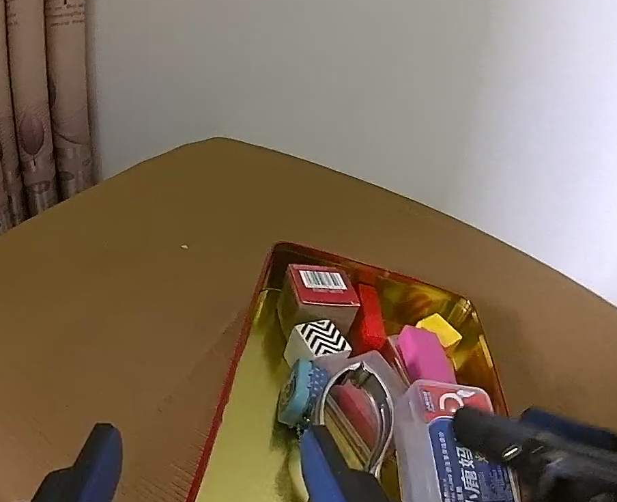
* **camera depth of the surface at (x=251, y=173):** 590 mm
* **the surface at (x=493, y=231) camera distance:** 616 mm
* **the surface at (x=256, y=405) vs the surface at (x=364, y=183) closest:** The surface at (x=256, y=405)
* **the surface at (x=208, y=27) distance from viewpoint:** 643 mm
* **distance between the surface at (x=494, y=228) and the surface at (x=493, y=231):** 5 mm
* **closer to camera (the surface at (x=494, y=228) vs the surface at (x=362, y=401)):** The surface at (x=362, y=401)
